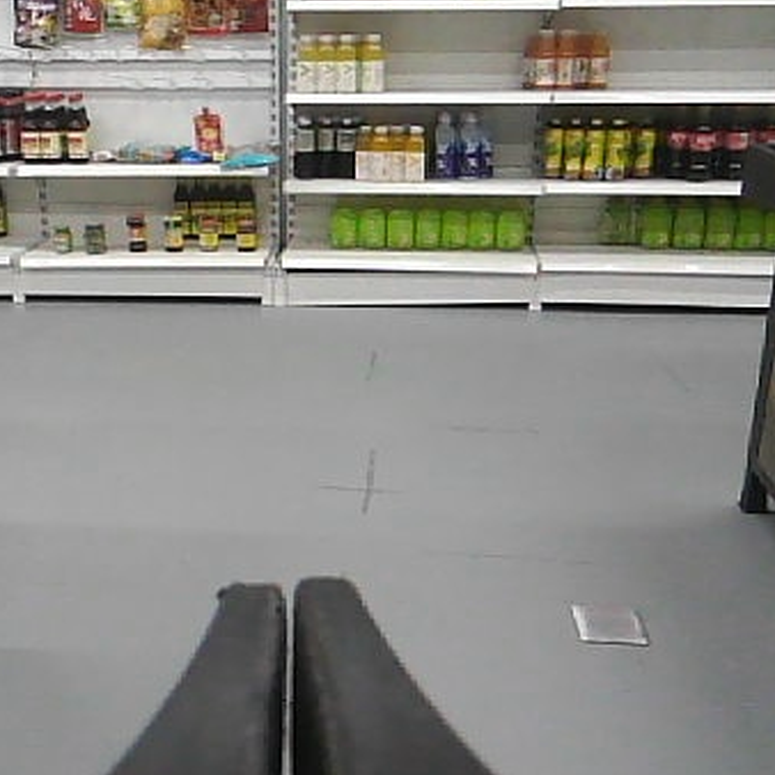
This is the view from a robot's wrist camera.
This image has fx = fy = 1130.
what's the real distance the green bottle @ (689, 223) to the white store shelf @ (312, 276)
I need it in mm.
1321
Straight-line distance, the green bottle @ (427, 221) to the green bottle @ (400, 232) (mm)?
104
